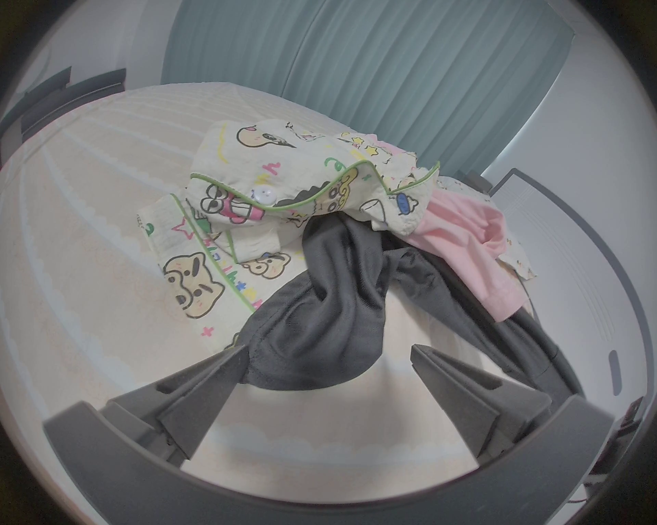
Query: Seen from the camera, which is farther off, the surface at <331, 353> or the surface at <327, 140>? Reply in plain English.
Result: The surface at <327, 140> is further away.
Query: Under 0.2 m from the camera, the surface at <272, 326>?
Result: Yes.
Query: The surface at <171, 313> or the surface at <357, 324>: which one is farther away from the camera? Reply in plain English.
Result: The farther one is the surface at <357, 324>.
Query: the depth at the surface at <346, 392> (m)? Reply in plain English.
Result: 0.108 m or so.
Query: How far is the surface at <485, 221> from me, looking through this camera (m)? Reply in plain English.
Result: Approximately 0.158 m.
